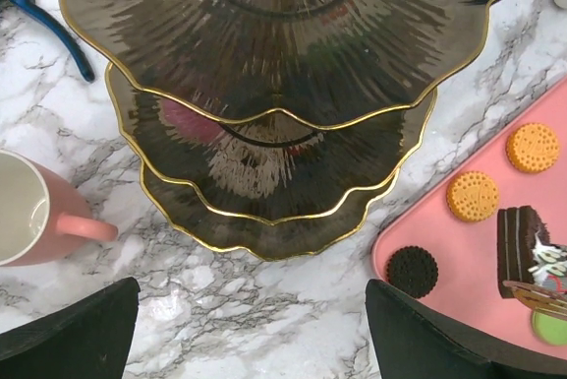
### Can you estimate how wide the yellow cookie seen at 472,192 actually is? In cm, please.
Approx. 4.9 cm

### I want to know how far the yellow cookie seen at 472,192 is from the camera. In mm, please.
Approx. 364 mm

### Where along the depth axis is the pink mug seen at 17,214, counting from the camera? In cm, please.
Approx. 33.7 cm

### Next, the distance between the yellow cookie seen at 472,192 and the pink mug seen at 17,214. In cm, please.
Approx. 41.7 cm

